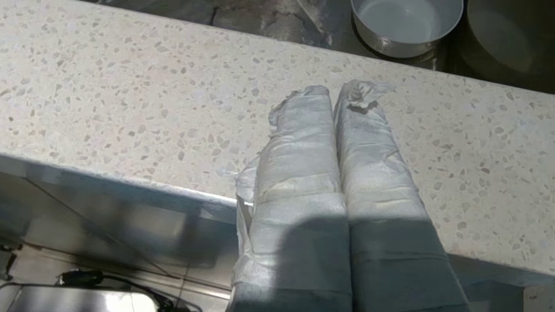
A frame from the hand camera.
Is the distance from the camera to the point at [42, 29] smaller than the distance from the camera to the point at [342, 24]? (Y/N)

Y

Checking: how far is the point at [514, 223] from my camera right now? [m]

0.22

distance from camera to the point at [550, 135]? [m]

0.24

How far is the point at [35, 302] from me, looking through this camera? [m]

0.75

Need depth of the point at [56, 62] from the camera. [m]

0.24

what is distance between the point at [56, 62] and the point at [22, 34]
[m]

0.03

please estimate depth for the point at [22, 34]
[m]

0.25

